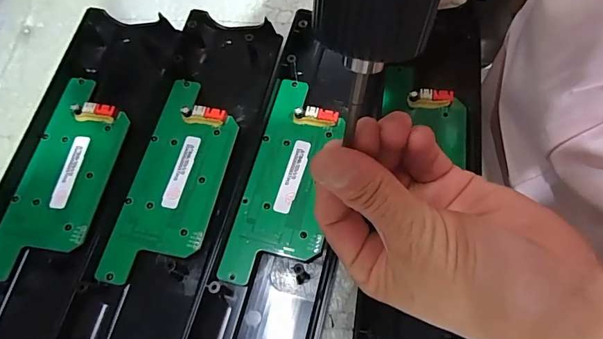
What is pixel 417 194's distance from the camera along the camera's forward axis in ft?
0.56

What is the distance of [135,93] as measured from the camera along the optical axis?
11.07 inches

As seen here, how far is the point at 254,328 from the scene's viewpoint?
0.710 feet

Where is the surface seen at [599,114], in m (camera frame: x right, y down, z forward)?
(0.115, -0.021, 0.144)

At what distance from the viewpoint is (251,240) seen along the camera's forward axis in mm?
226

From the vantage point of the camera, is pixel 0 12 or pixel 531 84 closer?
pixel 531 84

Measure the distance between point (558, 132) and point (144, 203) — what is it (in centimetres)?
22.5

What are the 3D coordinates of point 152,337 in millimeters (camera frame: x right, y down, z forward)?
(-83, 94, 218)

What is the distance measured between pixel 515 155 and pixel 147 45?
0.891ft

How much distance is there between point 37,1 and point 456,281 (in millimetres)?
372

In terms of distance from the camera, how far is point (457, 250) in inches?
5.14

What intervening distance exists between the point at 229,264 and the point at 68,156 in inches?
5.15

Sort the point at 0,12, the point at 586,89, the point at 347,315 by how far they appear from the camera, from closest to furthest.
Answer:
the point at 586,89 < the point at 347,315 < the point at 0,12

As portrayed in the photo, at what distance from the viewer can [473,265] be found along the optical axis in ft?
0.42

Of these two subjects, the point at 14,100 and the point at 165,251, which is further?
the point at 14,100

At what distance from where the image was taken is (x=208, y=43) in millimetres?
294

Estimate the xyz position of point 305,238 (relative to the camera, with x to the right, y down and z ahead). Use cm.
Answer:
(0.3, 4.1, 22.6)

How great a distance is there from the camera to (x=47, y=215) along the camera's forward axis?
0.24 meters

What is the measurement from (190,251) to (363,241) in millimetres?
113

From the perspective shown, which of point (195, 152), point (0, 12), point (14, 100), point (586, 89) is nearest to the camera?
point (586, 89)

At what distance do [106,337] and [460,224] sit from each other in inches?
7.80

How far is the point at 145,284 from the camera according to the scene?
230 millimetres

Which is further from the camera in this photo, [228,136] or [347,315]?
[228,136]
